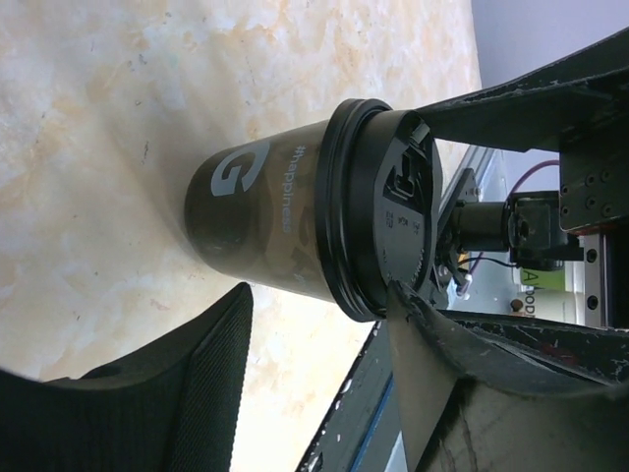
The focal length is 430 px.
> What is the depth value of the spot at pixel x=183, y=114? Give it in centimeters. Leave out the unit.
20.6
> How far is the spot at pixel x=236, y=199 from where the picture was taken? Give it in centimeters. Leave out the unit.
17.7
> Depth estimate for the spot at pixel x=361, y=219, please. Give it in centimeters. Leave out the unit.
14.1
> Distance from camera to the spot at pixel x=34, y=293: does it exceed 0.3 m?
no
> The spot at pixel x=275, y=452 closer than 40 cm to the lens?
yes
